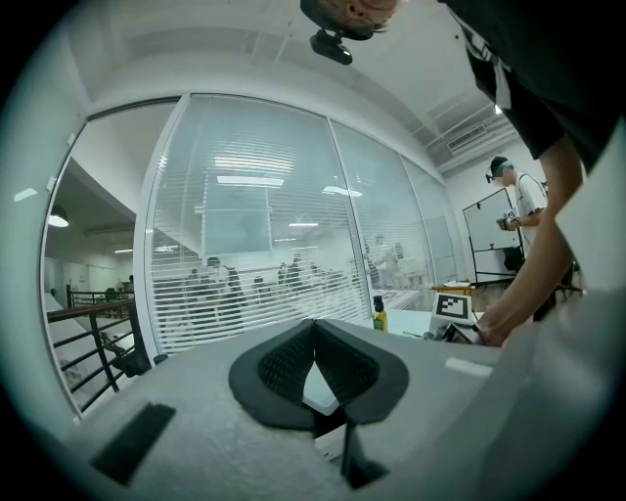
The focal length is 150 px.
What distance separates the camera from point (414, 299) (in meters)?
1.105

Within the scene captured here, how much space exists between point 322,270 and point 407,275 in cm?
80.5

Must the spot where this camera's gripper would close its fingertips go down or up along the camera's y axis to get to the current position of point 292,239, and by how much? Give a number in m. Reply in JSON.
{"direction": "up", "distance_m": 0.107}

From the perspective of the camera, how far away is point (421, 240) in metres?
1.313

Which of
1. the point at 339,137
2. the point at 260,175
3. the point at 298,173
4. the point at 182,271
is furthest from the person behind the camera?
the point at 339,137

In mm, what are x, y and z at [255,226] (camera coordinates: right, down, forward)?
(-274, -110, 663)

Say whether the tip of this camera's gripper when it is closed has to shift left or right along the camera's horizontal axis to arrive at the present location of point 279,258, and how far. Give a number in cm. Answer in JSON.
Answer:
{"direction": "left", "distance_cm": 17.3}

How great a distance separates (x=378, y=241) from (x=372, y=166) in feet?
2.248

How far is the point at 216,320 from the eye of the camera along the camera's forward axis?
0.516 m

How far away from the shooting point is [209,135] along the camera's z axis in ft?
1.915

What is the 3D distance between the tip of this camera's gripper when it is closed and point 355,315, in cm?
80.3

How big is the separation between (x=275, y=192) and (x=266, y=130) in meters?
0.454

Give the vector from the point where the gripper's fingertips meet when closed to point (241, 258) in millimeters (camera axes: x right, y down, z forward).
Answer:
(-331, -14, 504)

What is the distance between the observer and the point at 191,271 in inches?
19.91

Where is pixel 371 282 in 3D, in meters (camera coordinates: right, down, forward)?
(0.352, 0.200, 0.866)

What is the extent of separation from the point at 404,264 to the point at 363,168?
84.7 cm

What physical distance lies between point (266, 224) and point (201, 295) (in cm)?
42.5

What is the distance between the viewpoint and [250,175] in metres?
0.679

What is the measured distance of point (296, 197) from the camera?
0.775 meters

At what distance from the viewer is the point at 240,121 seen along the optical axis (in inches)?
26.52

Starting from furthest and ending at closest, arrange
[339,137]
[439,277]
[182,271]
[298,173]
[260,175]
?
[439,277], [339,137], [298,173], [260,175], [182,271]

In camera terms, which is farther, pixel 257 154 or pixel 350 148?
pixel 350 148

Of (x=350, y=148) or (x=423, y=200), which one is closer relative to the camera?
(x=350, y=148)

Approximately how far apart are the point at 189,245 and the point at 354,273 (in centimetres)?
85.8

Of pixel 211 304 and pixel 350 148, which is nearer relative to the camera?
pixel 211 304

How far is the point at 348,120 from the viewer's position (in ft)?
3.745

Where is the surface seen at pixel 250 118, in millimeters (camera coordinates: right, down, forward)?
(-400, -830, 708)
